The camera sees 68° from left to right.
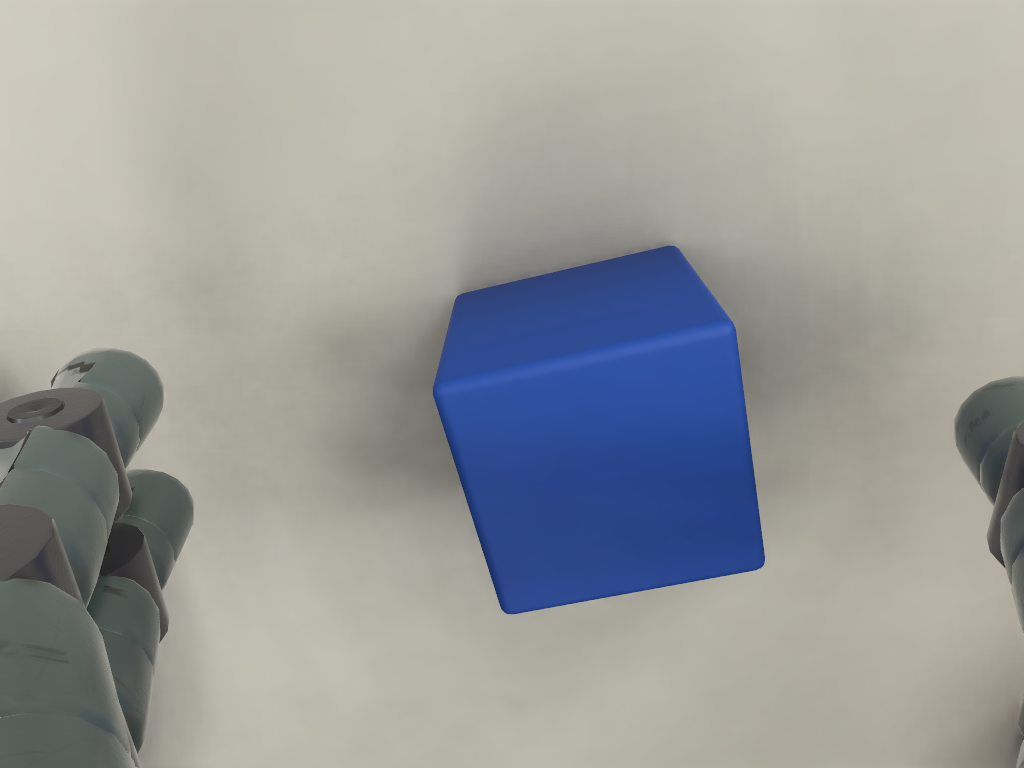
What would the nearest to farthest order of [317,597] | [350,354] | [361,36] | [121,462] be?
[121,462], [361,36], [350,354], [317,597]

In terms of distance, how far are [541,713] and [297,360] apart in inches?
4.58

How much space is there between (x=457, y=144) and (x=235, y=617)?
0.130 meters

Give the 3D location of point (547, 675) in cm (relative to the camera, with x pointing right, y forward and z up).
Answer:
(0.9, 19.8, -7.6)

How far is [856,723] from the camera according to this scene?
0.204 meters

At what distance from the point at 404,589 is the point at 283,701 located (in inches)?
2.04

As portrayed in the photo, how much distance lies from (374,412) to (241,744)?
11.3 centimetres

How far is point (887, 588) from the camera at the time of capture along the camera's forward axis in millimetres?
185

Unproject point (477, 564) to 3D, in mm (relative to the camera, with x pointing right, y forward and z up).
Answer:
(-8, 183, -44)

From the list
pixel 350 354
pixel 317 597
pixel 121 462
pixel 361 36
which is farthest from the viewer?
pixel 317 597

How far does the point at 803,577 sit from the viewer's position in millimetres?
184

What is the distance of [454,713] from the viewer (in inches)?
8.04

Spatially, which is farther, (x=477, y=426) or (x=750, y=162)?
(x=750, y=162)

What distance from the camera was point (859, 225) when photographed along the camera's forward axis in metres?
0.148

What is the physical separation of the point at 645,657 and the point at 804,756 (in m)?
0.059

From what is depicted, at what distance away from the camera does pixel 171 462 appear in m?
0.172

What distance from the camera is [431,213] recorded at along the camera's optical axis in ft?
0.484

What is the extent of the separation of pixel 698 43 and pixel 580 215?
0.036 m

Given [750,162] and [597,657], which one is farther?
[597,657]

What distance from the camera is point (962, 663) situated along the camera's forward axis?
195 mm

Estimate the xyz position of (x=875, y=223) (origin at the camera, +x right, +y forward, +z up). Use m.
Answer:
(0.071, 0.147, 0.031)

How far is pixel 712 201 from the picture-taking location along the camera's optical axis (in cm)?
14.6
